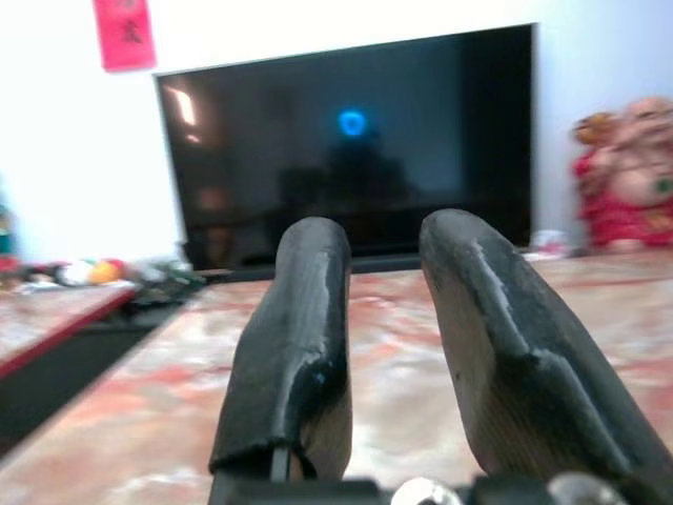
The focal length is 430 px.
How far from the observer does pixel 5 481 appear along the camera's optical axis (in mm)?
368

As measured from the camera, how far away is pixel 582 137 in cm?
114.9

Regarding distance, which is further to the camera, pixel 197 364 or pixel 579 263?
pixel 579 263

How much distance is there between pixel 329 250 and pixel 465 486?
0.044m

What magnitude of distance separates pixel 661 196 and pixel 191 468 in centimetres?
121.0

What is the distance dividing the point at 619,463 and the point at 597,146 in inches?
50.75

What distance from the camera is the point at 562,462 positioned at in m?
0.064

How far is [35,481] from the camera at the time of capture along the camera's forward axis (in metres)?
0.365

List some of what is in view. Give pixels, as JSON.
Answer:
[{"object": "black TV", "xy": [347, 148]}]

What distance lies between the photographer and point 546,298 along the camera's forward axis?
2.66 inches

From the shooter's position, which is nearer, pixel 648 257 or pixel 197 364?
pixel 197 364

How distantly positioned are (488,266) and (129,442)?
0.445 m

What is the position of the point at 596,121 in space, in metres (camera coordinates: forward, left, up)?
(1.144, -0.715, 0.345)

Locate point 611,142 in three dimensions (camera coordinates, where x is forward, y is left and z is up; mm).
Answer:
(1092, -721, 275)

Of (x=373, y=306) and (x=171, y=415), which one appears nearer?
(x=171, y=415)

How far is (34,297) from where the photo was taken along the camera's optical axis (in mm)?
937

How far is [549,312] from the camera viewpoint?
0.066 m

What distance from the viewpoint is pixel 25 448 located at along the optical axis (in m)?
0.412
